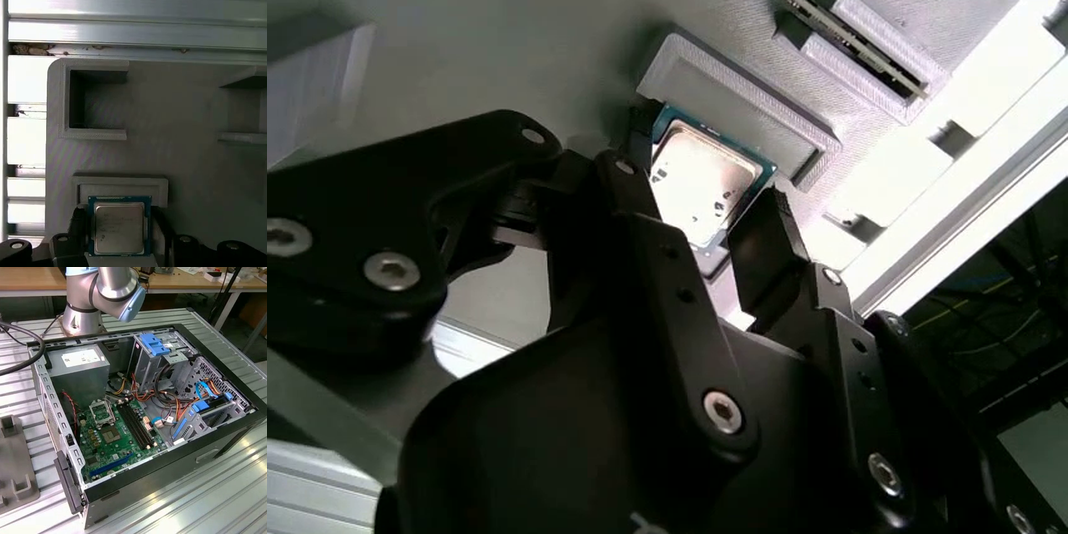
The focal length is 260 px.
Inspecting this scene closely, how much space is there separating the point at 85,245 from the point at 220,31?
0.516ft

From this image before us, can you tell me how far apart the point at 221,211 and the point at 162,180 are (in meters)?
0.049

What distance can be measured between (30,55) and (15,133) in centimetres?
5.3

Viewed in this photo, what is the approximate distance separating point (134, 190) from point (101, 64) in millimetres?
77

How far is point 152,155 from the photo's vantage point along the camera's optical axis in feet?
0.539

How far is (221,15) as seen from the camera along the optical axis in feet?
0.569

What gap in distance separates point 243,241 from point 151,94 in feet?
0.373

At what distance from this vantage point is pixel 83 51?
167mm

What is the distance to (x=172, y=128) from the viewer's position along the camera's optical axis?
16.5 centimetres

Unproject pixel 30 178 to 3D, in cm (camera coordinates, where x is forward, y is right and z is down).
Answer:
(16.5, -6.8, 3.0)

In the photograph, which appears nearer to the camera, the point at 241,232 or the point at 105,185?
the point at 105,185

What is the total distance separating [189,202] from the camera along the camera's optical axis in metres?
0.169

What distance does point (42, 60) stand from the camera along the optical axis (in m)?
0.162

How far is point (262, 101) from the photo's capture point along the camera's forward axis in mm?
168

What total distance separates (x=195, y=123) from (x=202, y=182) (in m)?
0.038

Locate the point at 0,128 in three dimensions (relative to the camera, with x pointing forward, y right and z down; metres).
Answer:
(0.160, -0.087, -0.003)

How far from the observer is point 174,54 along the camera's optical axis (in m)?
0.173

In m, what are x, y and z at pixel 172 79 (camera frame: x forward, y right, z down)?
(0.164, 0.024, -0.034)

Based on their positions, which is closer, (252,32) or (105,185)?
(105,185)

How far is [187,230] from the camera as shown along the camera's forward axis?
0.557ft
